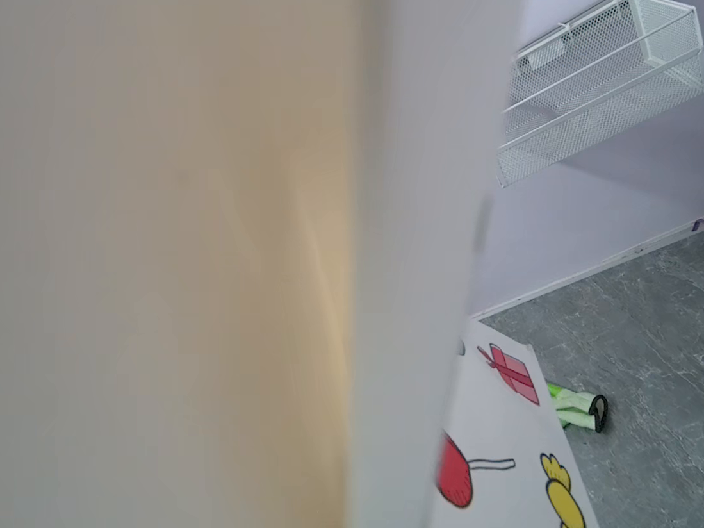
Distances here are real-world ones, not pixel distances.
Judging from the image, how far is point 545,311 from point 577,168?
0.238 m.
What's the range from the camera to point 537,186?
0.743 m.
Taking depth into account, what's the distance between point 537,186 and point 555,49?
0.214 m.
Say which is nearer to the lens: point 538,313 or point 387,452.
Point 387,452.
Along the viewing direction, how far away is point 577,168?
0.723 m.
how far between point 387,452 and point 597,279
0.802 m.
